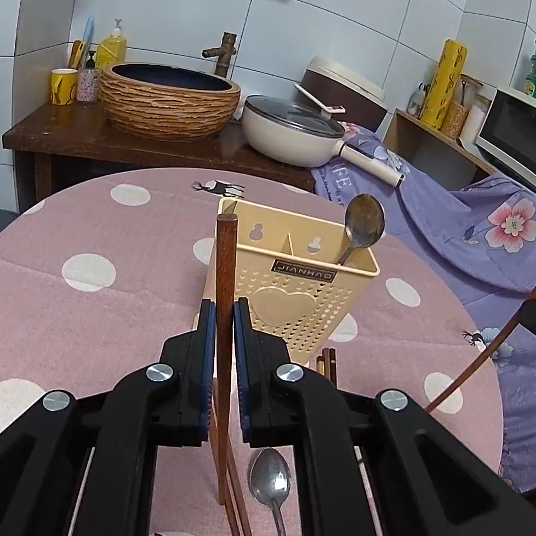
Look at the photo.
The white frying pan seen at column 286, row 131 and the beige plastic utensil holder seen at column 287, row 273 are 58 cm apart.
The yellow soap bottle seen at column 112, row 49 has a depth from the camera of 94 cm.
